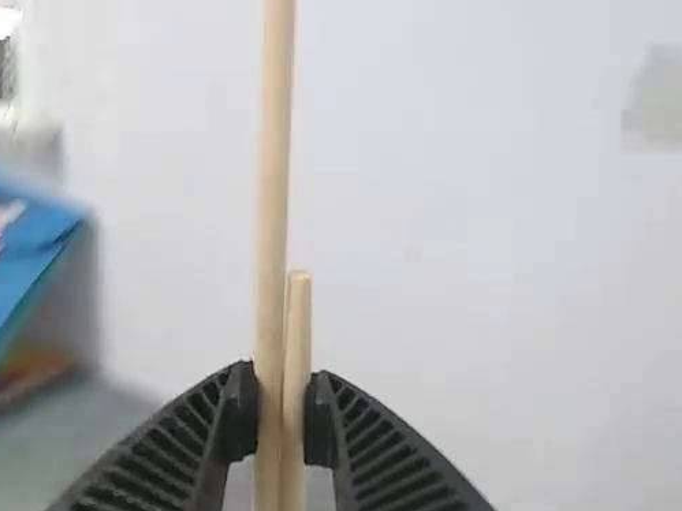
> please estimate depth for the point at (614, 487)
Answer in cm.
Estimated at 52.5 cm.
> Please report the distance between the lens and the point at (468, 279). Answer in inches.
The depth is 20.8 in.
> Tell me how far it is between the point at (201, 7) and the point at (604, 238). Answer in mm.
Approximately 400 mm.
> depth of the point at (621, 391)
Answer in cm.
Estimated at 50.1 cm.
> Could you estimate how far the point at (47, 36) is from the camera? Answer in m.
Around 0.645 m.
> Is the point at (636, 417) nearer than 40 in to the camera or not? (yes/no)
Yes.
